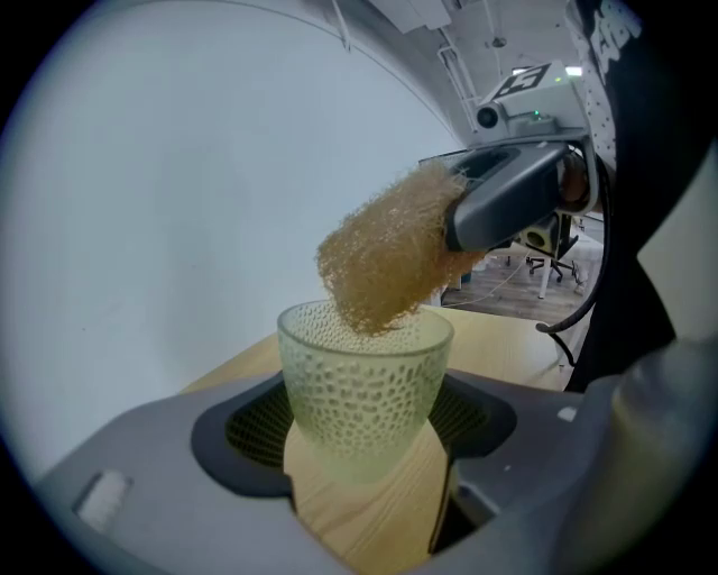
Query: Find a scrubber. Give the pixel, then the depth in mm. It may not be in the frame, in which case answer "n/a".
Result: x=387, y=258, 72 mm
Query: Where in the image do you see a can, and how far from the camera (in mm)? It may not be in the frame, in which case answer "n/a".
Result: n/a
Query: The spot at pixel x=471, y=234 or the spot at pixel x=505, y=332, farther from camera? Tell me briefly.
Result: The spot at pixel x=505, y=332, by depth.
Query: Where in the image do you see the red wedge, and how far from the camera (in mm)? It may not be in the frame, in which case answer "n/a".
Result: n/a
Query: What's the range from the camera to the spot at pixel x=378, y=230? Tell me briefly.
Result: 72 mm, roughly.
